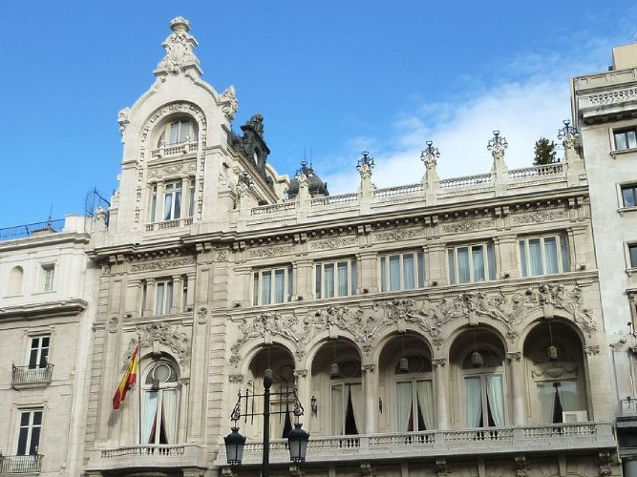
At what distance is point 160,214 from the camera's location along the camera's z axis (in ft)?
148

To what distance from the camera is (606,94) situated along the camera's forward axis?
38.9 metres

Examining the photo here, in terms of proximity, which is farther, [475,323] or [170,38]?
[170,38]

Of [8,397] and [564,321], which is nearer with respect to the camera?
[564,321]

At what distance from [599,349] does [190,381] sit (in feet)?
59.6

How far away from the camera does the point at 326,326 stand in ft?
130

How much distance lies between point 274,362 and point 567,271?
1435 centimetres

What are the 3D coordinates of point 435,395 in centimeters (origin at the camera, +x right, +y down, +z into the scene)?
(503, 673, 3729)

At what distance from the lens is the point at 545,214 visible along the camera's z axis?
3808cm

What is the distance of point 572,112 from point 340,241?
1518 cm

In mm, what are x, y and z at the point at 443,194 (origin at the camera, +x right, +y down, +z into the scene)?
(5709, -2027, 39715)

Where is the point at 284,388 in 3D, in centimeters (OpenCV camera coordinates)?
(-162, 711, 4130)

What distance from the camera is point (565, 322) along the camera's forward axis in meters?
36.4

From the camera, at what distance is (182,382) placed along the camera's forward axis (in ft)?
134

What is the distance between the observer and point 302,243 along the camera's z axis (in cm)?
4141

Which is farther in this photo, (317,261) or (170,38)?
(170,38)

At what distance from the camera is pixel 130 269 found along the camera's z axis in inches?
1728

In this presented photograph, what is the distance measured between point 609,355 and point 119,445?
22.1 metres

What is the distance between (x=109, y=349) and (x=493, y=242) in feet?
62.4

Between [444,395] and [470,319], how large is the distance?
11.3 ft

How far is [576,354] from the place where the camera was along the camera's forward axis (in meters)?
37.3
